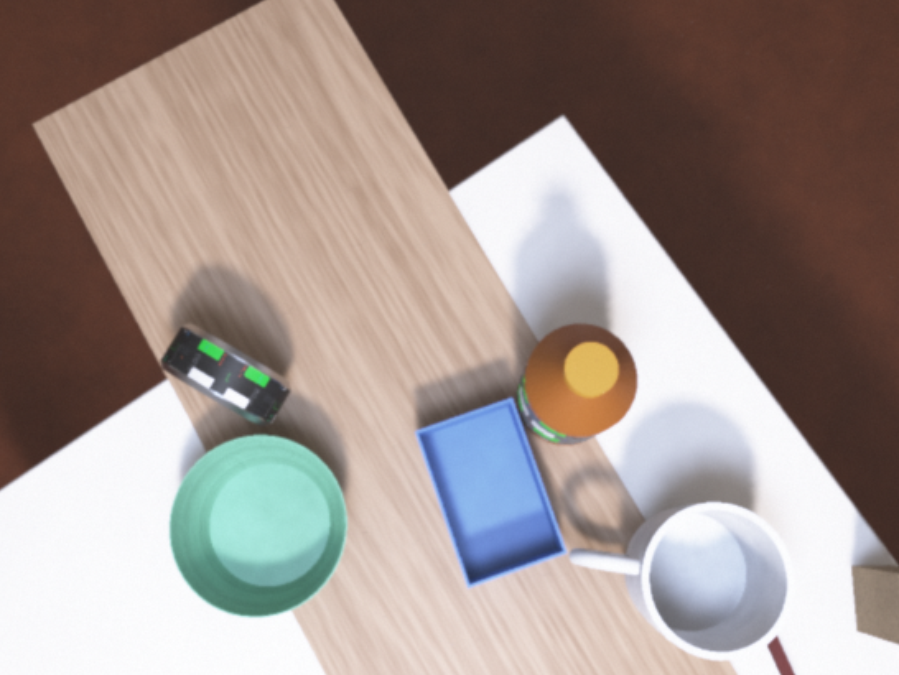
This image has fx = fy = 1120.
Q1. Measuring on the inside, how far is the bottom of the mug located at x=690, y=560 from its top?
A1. 9.1 cm

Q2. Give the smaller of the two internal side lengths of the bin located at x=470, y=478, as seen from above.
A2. 6.5 cm

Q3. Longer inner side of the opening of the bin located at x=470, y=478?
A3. 10.3 cm

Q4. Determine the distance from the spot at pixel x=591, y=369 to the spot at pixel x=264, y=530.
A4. 28.3 cm

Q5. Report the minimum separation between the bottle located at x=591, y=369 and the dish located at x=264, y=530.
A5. 13.1 cm

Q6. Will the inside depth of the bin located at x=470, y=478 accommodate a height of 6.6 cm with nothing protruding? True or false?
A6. false

